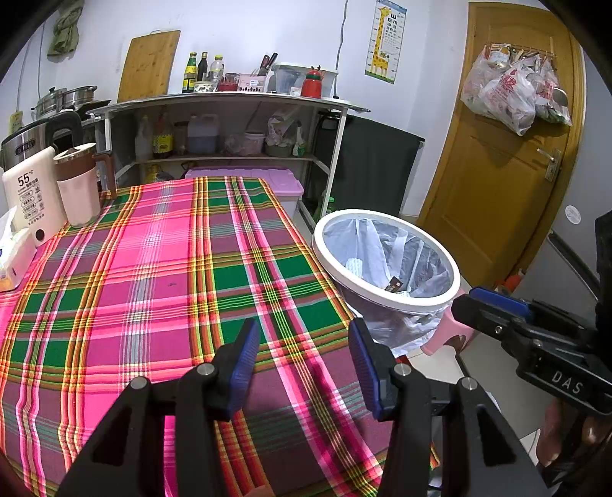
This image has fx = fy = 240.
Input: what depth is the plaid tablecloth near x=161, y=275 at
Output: Its depth is about 0.231 meters.
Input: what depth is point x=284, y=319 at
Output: Its depth is about 0.217 meters.
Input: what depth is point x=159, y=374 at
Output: Its depth is about 0.147 meters.
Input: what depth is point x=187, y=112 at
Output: Its depth is about 0.916 meters.
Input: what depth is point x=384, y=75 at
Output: Its depth is about 1.079 meters.
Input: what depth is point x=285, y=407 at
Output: Its depth is about 0.150 meters.
